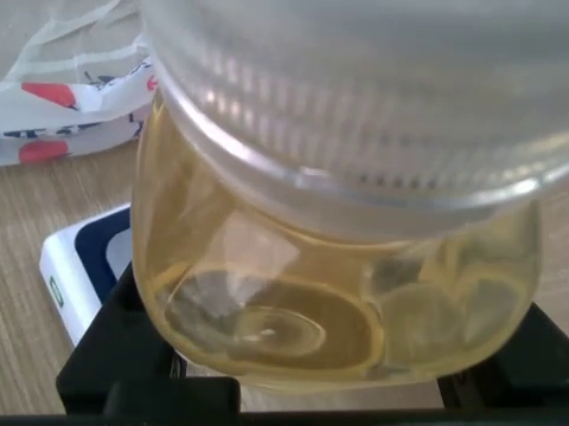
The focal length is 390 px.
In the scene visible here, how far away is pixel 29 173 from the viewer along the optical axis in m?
0.23

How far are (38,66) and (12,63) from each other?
15mm

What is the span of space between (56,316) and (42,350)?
0.02 metres

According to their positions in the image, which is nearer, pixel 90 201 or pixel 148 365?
pixel 148 365

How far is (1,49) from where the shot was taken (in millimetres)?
251

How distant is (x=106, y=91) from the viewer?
8.89 inches

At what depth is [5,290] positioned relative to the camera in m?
0.20

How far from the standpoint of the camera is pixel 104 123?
25.0 cm

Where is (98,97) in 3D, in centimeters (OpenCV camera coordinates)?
(-11.1, -6.9, 22.5)

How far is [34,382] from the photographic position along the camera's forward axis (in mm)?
190

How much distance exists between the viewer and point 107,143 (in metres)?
0.26

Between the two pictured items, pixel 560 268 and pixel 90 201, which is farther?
pixel 560 268

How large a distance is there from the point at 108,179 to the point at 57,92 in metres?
0.07

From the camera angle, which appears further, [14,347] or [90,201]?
[90,201]

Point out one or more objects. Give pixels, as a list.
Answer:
- jar (334, 296)

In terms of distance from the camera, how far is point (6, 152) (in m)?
0.22

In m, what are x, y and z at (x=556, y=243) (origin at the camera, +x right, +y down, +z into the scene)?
(0.231, 0.026, 0.340)

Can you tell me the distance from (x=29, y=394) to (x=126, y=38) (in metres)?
0.26
